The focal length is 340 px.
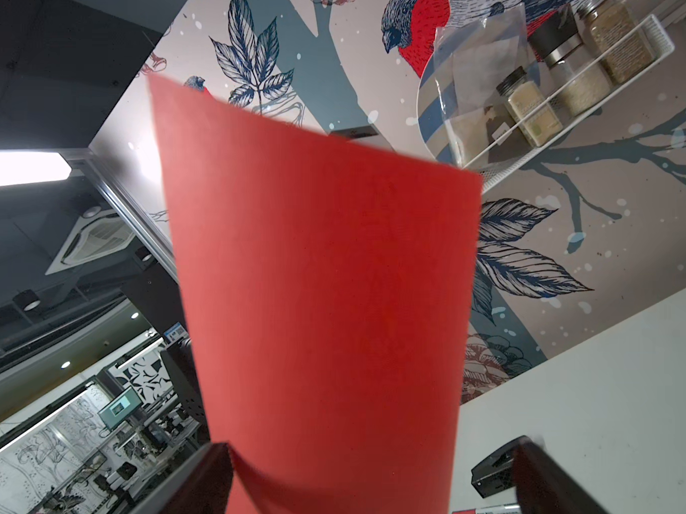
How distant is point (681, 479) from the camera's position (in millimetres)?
331

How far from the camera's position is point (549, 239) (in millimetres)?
625

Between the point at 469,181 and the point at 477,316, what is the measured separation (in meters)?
0.699

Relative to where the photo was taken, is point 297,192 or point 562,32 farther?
point 562,32

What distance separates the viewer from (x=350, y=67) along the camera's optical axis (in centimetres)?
65.2

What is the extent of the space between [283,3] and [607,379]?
0.825 metres

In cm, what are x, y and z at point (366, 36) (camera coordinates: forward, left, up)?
(62.9, -4.5, 37.7)

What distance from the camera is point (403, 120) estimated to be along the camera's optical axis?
649 mm

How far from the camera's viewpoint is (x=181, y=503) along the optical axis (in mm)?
76

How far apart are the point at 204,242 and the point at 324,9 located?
700 mm

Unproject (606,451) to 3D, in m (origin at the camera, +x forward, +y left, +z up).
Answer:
(0.408, -0.342, -0.236)

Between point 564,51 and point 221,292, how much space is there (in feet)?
1.922

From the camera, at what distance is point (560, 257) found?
2.058 feet

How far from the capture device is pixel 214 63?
28.50 inches

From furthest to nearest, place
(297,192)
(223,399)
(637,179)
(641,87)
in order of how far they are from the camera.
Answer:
(637,179), (641,87), (223,399), (297,192)

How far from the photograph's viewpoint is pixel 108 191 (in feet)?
2.745

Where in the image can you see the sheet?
[326, 306]
